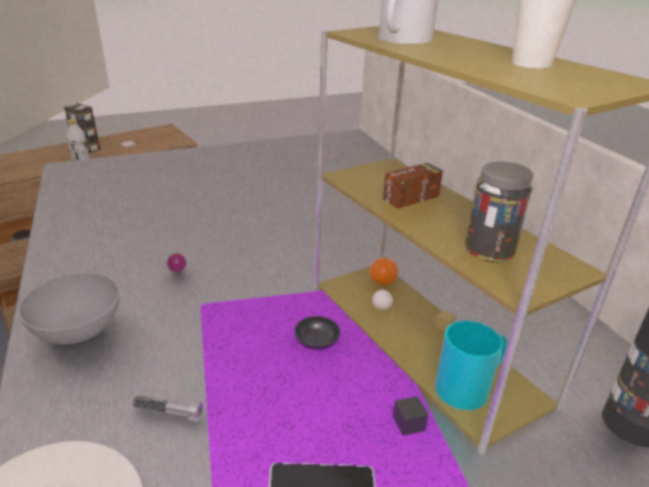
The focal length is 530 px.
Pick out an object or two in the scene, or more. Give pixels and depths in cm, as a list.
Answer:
- jar [499, 210]: 71.0 cm
- bolt [170, 407]: 80.8 cm
- mug [408, 9]: 77.0 cm
- cup [543, 15]: 64.0 cm

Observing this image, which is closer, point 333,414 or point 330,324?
point 333,414

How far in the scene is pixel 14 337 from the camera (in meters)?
0.960

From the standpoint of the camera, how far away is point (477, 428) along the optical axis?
2.687 feet

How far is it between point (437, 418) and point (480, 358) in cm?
12.7

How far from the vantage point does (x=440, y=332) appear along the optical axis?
1.009 metres

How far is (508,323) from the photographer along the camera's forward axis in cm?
105.2

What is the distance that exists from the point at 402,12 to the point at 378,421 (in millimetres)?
609

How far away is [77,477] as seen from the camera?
0.715m

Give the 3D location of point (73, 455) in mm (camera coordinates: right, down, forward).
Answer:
(-357, 302, 733)

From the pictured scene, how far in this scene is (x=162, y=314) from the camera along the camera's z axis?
103.4cm

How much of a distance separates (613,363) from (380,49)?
0.680 metres

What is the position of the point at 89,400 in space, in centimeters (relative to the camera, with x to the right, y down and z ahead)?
(-38.0, 25.6, 83.9)

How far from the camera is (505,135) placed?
4.097ft

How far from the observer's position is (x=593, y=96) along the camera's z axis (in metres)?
0.572

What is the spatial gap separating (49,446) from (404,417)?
515 mm
